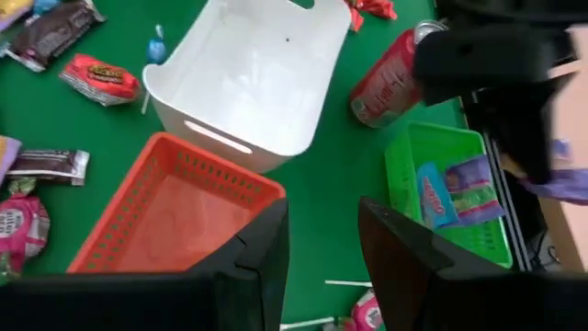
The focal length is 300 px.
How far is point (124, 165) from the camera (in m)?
0.266
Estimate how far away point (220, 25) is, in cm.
34.4
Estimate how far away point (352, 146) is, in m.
0.356
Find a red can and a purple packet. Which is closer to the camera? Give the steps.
Red can: pixel (386, 83), depth ≈ 30.3 cm
Purple packet: pixel (456, 192), depth ≈ 34.4 cm
Comparison: 30.3 < 34.4
Closer: red can
